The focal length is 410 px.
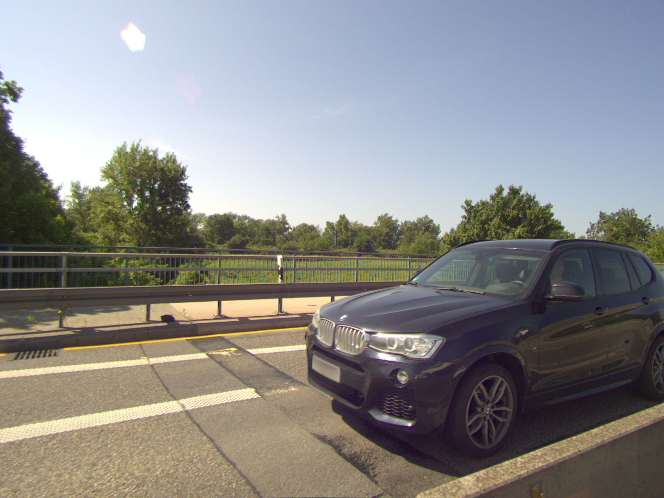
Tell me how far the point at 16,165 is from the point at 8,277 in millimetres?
2969

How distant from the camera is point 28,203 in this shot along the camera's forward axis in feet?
34.8

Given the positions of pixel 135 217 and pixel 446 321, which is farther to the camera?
pixel 135 217

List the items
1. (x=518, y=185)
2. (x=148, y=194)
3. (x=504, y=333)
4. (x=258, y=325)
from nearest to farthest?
1. (x=504, y=333)
2. (x=258, y=325)
3. (x=518, y=185)
4. (x=148, y=194)

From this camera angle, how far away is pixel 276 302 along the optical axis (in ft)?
32.4

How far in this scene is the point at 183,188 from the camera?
52.9 metres

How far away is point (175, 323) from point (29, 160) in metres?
8.29

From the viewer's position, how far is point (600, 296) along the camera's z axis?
3960mm

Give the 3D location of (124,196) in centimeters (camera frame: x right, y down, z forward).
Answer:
(-2714, -661, 5281)

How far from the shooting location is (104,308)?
8157 millimetres

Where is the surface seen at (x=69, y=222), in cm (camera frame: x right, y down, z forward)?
(-1000, -96, 1528)

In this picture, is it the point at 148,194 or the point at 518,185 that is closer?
the point at 518,185

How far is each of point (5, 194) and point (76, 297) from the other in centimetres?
638

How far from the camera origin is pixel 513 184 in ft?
97.8

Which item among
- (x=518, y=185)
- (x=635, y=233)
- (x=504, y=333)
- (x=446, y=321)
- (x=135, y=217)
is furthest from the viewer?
(x=135, y=217)

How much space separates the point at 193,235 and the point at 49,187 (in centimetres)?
3925

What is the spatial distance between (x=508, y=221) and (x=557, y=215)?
9.91 feet

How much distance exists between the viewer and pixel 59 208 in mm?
15224

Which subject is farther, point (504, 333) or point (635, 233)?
point (635, 233)

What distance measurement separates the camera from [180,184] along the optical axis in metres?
52.7

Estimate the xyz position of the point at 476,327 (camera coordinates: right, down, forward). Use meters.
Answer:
(1.23, 0.65, 3.52)

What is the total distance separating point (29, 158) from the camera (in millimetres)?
11450

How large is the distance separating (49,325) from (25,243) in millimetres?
5956
